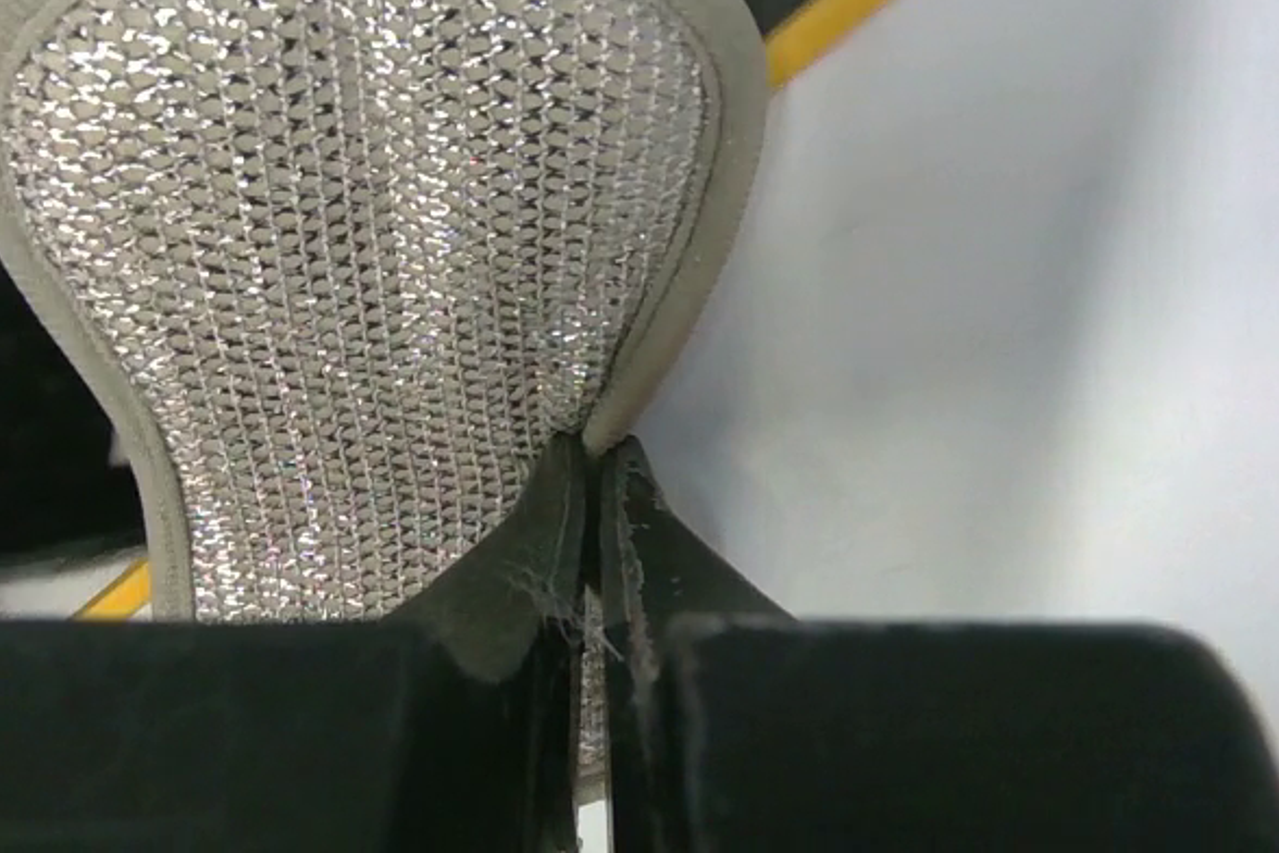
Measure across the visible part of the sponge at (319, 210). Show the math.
True size ≈ 9.6 cm
Opposite edges: (51, 332), (748, 16)
Size in pixels = √((748 - 51)² + (332 - 16)²) = 765 px
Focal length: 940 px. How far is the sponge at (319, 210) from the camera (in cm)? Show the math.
Depth = focal length · true size / size in pixels = 940 · 9.6 / 765 = 11.8 cm
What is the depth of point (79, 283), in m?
0.118
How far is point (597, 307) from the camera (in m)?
0.125
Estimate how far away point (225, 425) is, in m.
0.131
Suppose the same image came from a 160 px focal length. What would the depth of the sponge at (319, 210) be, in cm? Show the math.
Depth = focal length · true size / size in pixels = 160 · 9.6 / 765 = 2.0 cm
